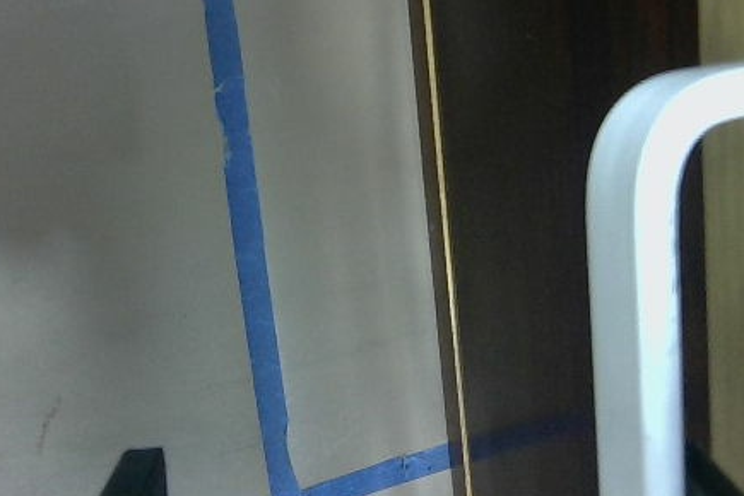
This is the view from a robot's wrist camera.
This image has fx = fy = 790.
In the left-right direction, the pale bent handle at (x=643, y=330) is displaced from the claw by 3.5 centimeters right.
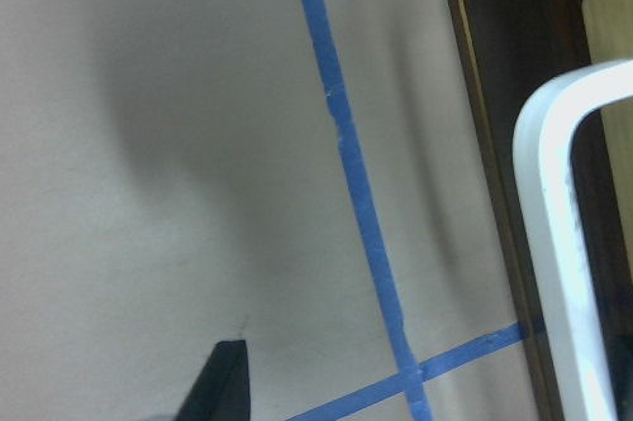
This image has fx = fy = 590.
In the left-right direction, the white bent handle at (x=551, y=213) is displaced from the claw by 3.1 centimeters right.
